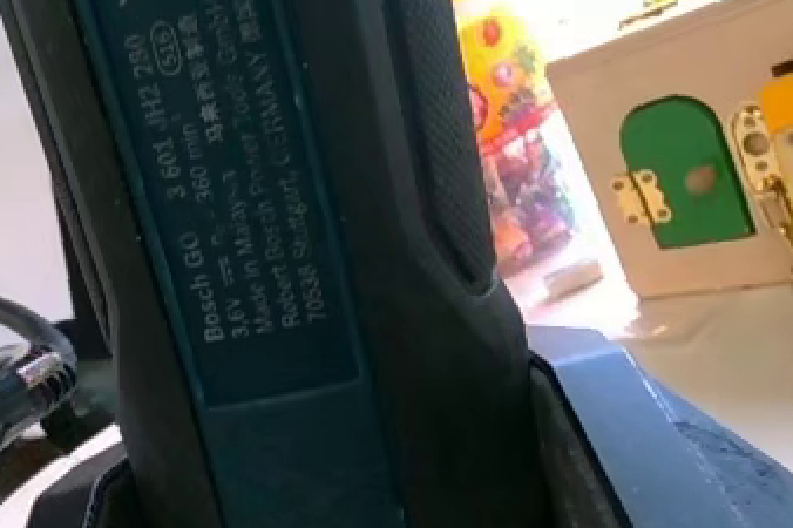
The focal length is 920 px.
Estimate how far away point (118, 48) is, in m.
0.063
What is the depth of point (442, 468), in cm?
7.2
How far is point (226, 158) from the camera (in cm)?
6.4
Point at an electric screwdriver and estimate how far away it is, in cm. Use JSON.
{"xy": [226, 3], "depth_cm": 6.2}
